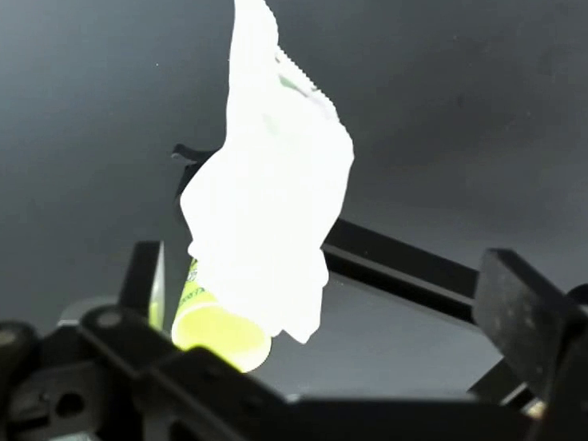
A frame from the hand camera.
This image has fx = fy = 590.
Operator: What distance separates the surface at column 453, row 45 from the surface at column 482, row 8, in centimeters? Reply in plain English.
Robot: In the real scene, the surface at column 453, row 45 and the surface at column 482, row 8 are separated by 3.2 cm, point to point.
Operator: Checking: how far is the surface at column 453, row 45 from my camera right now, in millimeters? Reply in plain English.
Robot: The camera is separated from the surface at column 453, row 45 by 463 mm.
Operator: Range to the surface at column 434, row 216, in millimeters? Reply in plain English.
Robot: The z-distance from the camera to the surface at column 434, row 216 is 554 mm.
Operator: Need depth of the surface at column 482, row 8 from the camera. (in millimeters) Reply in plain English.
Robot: The surface at column 482, row 8 is at a depth of 447 mm.
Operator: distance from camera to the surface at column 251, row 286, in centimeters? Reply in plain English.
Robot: Looking through the camera, the surface at column 251, row 286 is about 25.3 cm away.
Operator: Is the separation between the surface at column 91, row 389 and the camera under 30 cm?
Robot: yes
